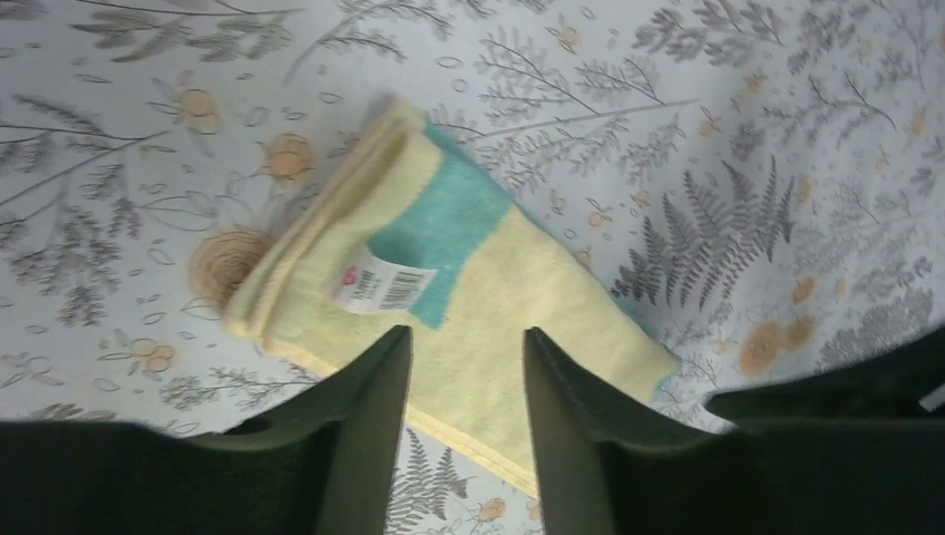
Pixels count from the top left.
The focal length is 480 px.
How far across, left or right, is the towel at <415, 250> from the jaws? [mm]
25 mm left
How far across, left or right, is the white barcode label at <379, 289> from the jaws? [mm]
40 mm left
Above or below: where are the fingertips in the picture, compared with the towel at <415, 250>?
below
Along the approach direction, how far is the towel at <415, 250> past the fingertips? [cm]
6.9 cm
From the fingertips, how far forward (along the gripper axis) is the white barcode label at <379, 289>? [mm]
50 mm
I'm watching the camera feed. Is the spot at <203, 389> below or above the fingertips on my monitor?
below
